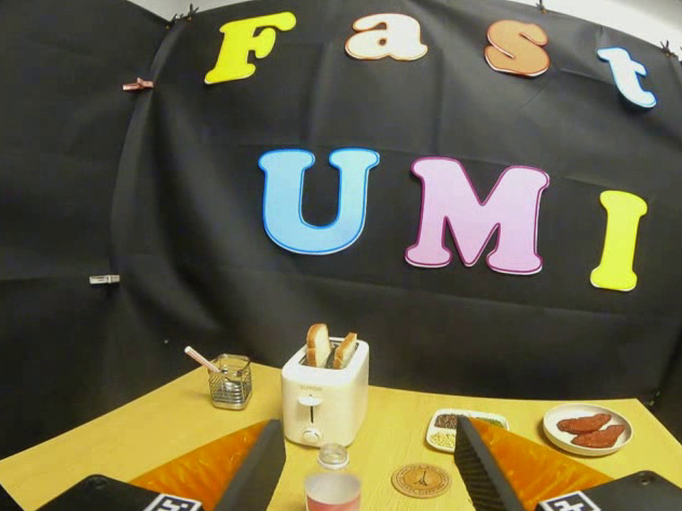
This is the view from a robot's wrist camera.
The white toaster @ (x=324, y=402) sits 50.0 cm from the camera.
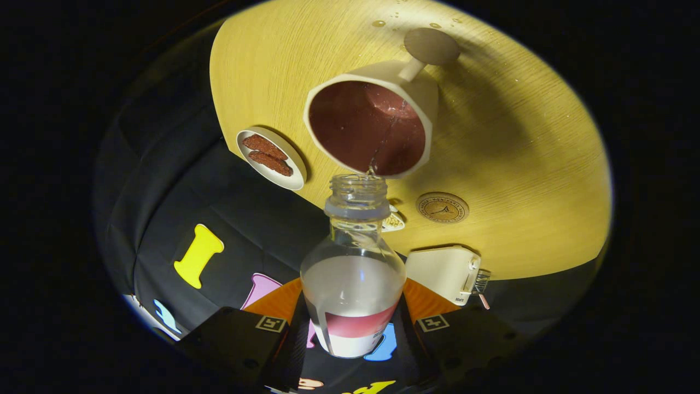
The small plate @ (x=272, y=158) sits 37.9 cm from the camera.
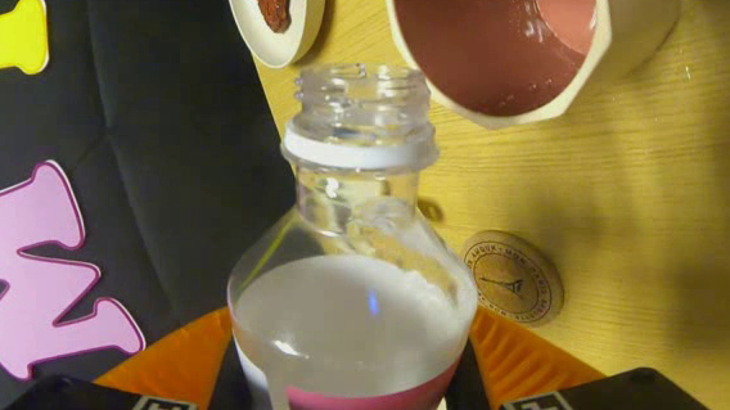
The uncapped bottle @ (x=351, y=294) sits 9.2 cm from the camera.
